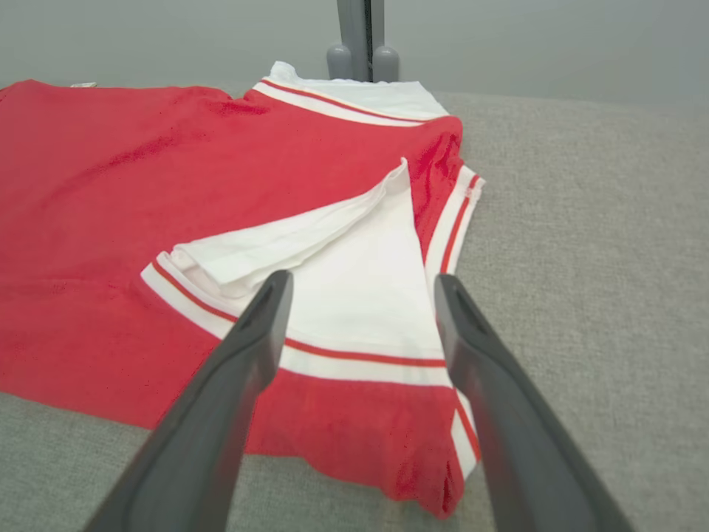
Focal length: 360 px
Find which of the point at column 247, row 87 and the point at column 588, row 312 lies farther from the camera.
the point at column 247, row 87
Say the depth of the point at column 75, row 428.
~16.2 centimeters
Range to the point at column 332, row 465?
~14.0 centimeters
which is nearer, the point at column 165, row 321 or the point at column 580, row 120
the point at column 165, row 321
